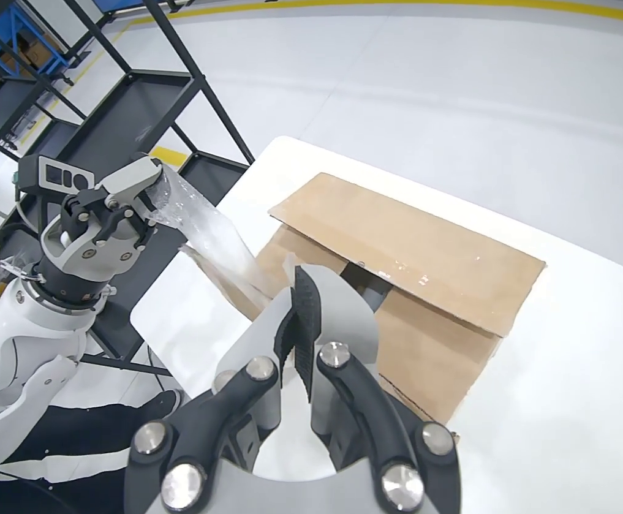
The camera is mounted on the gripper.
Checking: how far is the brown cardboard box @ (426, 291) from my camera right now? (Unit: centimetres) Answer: around 31.0 centimetres
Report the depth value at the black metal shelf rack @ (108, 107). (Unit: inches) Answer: around 33.5 inches
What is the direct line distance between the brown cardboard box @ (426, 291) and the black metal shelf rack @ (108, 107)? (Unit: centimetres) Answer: around 101.8 centimetres
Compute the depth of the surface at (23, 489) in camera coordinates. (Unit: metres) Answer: around 0.528 metres
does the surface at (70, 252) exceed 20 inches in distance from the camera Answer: no
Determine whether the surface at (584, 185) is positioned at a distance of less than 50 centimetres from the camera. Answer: no
